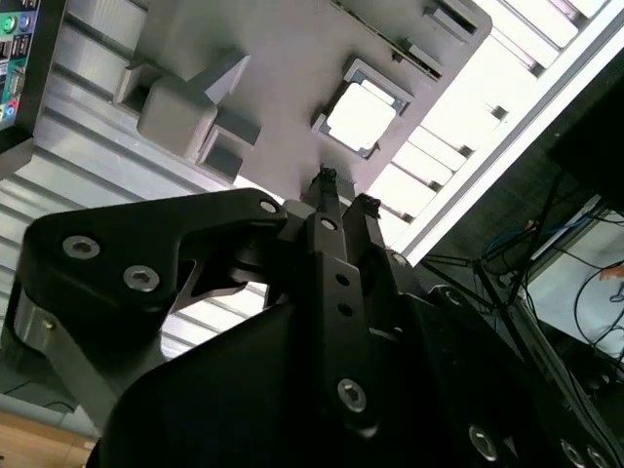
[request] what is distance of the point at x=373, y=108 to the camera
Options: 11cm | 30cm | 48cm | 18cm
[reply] 30cm
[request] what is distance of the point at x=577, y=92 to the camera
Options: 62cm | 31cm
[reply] 31cm
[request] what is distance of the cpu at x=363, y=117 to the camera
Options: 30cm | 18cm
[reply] 30cm
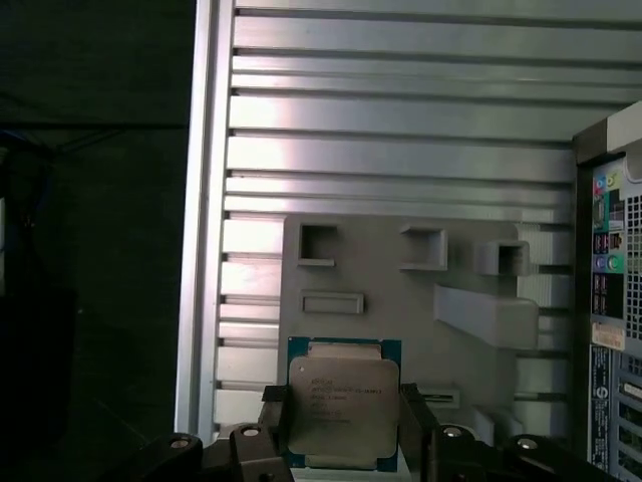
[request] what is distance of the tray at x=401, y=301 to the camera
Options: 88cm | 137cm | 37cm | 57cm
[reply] 37cm
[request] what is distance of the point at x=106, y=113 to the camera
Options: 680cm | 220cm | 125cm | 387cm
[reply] 125cm
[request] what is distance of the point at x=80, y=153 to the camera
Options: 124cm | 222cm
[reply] 124cm
